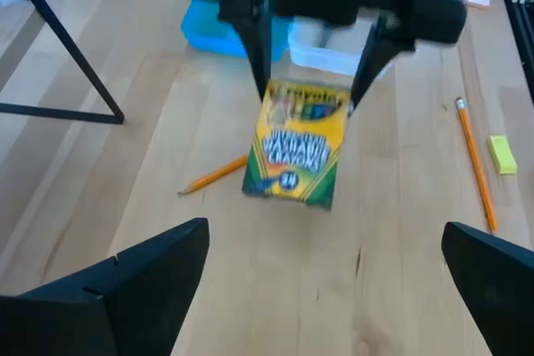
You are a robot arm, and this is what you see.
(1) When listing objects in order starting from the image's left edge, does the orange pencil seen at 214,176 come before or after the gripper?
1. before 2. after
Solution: 1
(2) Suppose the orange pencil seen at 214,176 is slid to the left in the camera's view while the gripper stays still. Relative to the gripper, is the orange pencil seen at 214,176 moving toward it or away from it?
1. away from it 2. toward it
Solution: 1
